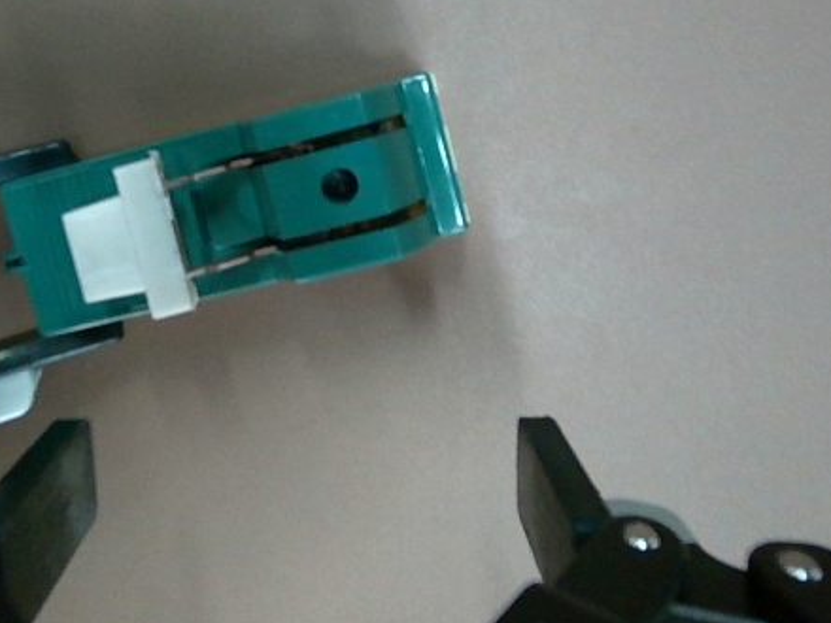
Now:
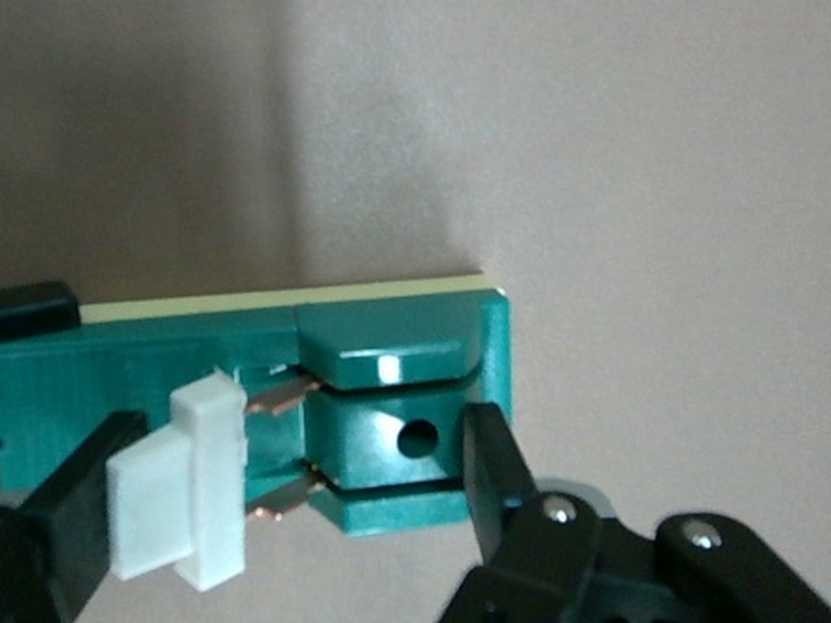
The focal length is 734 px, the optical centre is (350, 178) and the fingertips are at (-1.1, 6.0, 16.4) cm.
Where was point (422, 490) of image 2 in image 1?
[356, 232]
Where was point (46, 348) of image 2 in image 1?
[44, 176]
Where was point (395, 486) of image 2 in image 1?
[329, 231]
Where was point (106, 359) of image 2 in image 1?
[90, 177]
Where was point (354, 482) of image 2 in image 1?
[290, 232]
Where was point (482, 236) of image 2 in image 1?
[419, 36]
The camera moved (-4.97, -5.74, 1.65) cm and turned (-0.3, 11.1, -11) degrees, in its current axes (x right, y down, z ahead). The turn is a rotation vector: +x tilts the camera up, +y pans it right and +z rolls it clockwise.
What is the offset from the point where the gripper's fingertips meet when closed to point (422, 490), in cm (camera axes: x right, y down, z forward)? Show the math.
Same point in image 1: (356, 232)
Lens distortion: small
Corrected for the turn = (356, 232) rotated by (0.3, -11.1, 11) degrees = (203, 215)
Disparity in y = 215 - 490 = -275 px
Pixels from centre = 215 - 178 = 37 px
Depth = (focal length * move down - pixels from centre * move ahead) / disparity = (734 * (-5.74) - 37 * 1.65) / (-275) = (-4213.16 - 61.05) / (-275) = -4274.21 / (-275) = 15.5 cm
Right of the camera = (x - centre x) * depth / focal length = (422 - 350) * 15.5 / 734 = 1.5 cm
Down from the camera = (y - centre y) * depth / focal length = (490 - 178) * 15.5 / 734 = 6.6 cm
From the fingertips = (right, down, depth) - fingertips = (1.5, 6.6, 15.5) - (-1.1, 6.0, 16.4) = (2.6, 0.6, -0.9) cm
Between the fingers? maybe
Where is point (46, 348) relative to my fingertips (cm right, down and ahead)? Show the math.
Same point in image 1: (44, 176)
Lens distortion: small
Corrected for the turn = (44, 176) rotated by (0.3, -11.1, 11) degrees = (-132, 92)
Disparity in y = 92 - 348 = -256 px
Pixels from centre = 92 - 178 = -86 px
Depth = (focal length * move down - pixels from centre * move ahead) / disparity = (734 * (-5.74) - (-86) * 1.65) / (-256) = (-4213.16 - (-141.9)) / (-256) = -4071.26 / (-256) = 15.9 cm
Right of the camera = (x - centre x) * depth / focal length = (46 - 350) * 15.9 / 734 = -6.6 cm
Down from the camera = (y - centre y) * depth / focal length = (348 - 178) * 15.9 / 734 = 3.7 cm
From the fingertips = (right, down, depth) - fingertips = (-6.6, 3.7, 15.9) - (-1.1, 6.0, 16.4) = (-5.5, -2.3, -0.5) cm
Between the fingers? no
